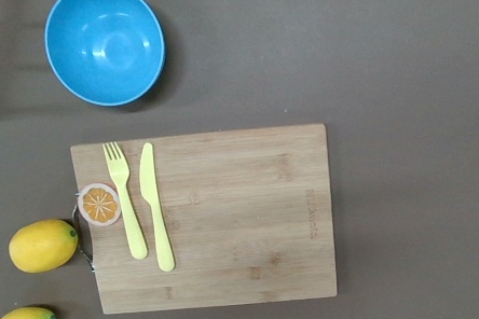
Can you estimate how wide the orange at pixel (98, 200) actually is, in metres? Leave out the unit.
0.055
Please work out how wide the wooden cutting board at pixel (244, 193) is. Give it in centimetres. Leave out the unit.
32.4
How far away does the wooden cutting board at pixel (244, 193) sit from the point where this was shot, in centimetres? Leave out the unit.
54.9
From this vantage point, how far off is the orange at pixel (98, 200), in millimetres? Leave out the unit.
549
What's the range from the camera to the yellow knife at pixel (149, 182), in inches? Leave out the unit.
21.4
